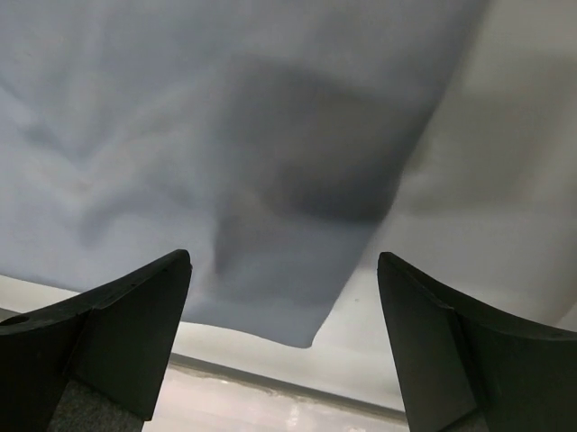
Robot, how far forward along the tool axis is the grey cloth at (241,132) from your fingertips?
About 3.4 cm.

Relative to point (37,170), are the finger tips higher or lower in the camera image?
The finger tips are lower in the camera image.

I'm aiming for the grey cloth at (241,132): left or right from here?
The answer is left.

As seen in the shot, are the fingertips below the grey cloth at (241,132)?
Yes.

